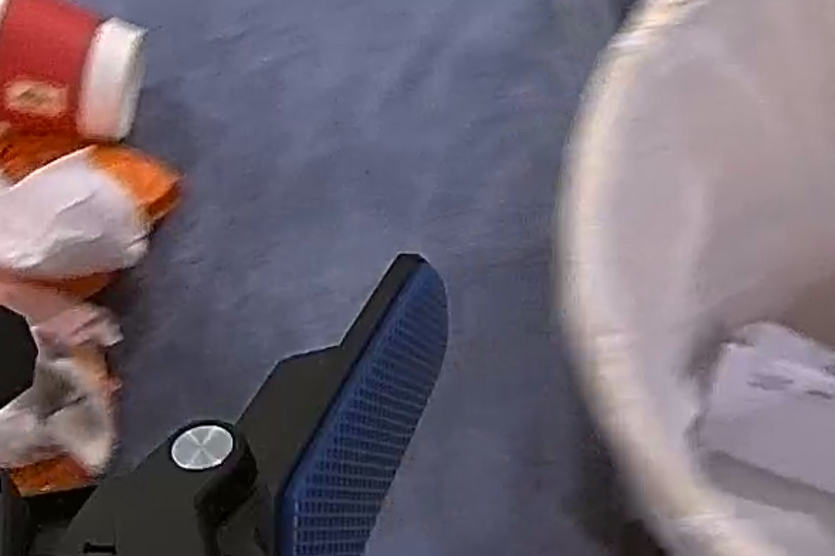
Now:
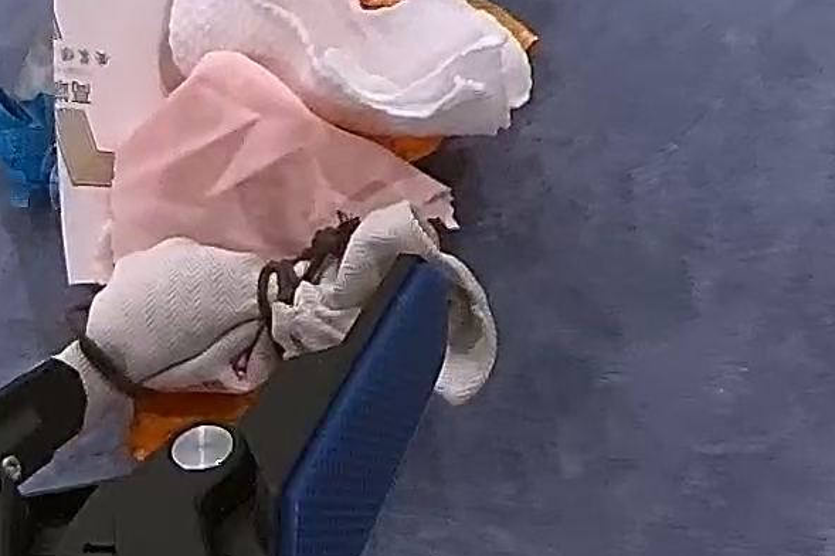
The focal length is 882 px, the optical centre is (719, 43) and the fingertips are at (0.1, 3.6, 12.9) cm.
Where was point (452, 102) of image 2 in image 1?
[54, 250]
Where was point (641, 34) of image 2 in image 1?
[261, 156]
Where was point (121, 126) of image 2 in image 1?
out of view
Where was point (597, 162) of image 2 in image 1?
[224, 272]
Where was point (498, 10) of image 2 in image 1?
[136, 162]
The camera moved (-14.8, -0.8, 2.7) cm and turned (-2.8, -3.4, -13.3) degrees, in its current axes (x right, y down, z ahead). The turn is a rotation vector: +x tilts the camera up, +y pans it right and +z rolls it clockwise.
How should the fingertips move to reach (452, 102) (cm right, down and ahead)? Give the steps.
Same point in image 1: (54, 250)
Lens distortion: too large to triangulate
Depth ≈ 21.2 cm
Right of the camera ≈ -6.6 cm
Down from the camera ≈ 1.5 cm
From the fingertips = (right, down, depth) - fingertips = (-6.6, 1.5, 21.2) - (0.1, 3.6, 12.9) = (-6.7, -2.1, 8.3) cm
Between the fingers? no
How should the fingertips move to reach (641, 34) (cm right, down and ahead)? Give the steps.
Same point in image 1: (261, 156)
Lens distortion: too large to triangulate
Depth ≈ 31.3 cm
Right of the camera = (x - centre x) · depth / focal length = (641 - 719) · 31.3 / 882 = -2.8 cm
Down from the camera = (y - centre y) · depth / focal length = (34 - 43) · 31.3 / 882 = -0.3 cm
From the fingertips = (right, down, depth) - fingertips = (-2.8, -0.3, 31.3) - (0.1, 3.6, 12.9) = (-2.9, -3.9, 18.4) cm
Between the fingers? no
